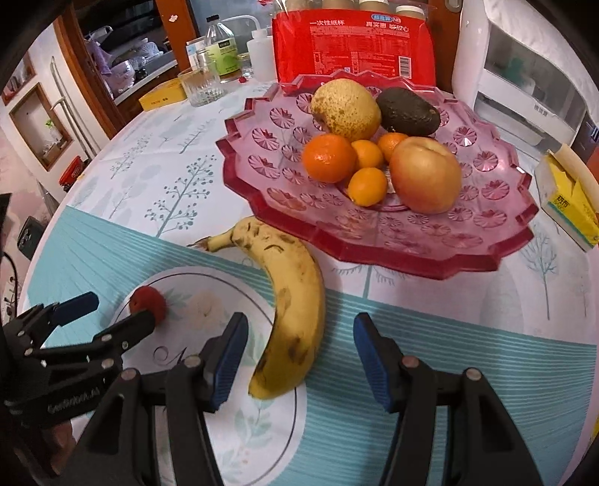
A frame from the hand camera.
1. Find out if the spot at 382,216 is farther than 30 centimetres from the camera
Nope
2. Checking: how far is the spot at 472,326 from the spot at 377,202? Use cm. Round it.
approx 13 centimetres
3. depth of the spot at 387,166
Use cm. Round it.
The depth is 20 centimetres.
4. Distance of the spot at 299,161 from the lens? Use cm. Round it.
Somewhere near 20 centimetres.
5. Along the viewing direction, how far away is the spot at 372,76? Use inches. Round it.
Looks like 8 inches.
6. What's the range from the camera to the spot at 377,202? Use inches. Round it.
Close to 7 inches.
